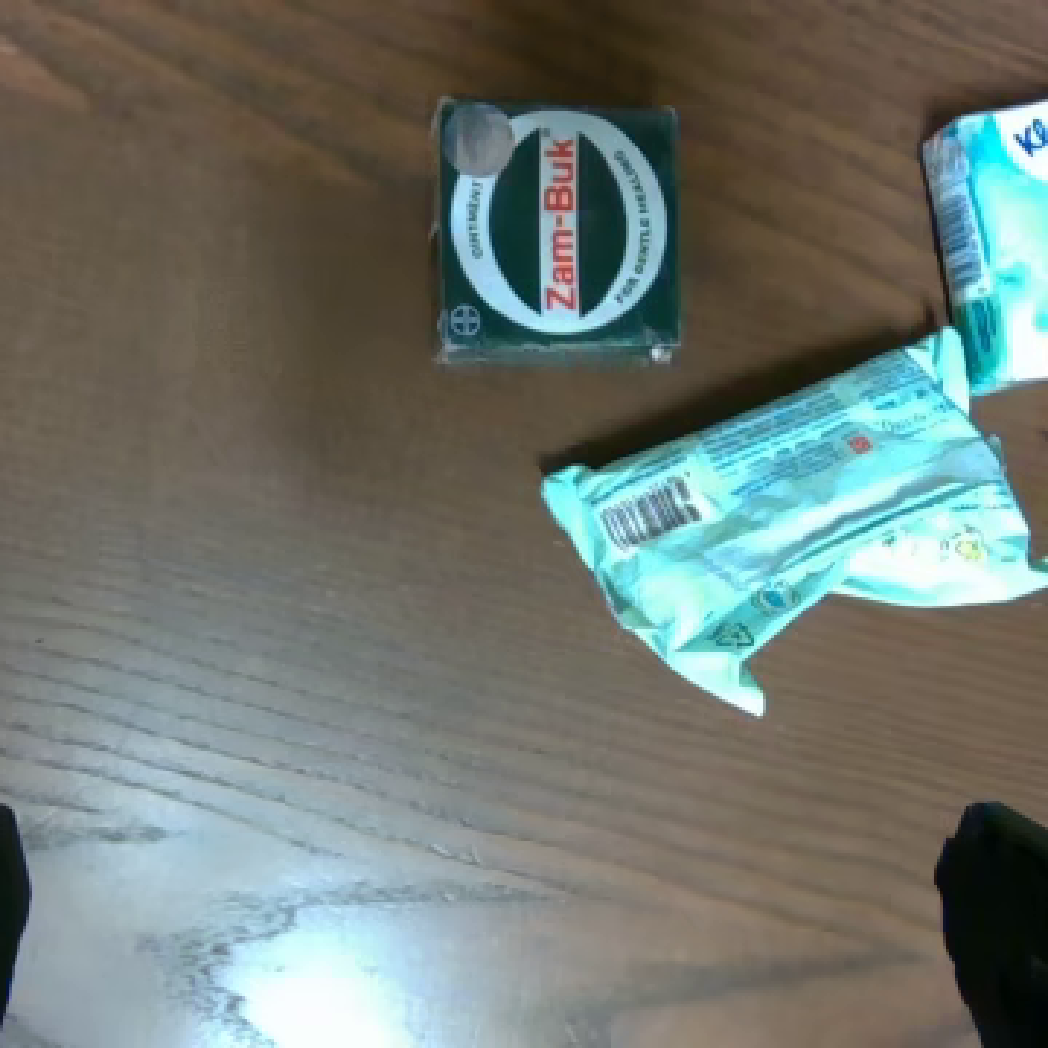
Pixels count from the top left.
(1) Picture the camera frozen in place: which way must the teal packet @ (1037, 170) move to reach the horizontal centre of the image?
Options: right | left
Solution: left
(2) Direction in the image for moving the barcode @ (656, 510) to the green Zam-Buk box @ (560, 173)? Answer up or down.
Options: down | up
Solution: up
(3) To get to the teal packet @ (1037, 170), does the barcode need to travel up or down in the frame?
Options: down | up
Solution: up
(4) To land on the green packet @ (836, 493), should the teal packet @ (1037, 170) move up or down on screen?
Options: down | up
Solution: down
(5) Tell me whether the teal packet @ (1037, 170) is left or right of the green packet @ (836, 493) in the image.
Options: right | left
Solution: right
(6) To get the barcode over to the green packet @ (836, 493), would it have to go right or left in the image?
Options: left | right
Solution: right
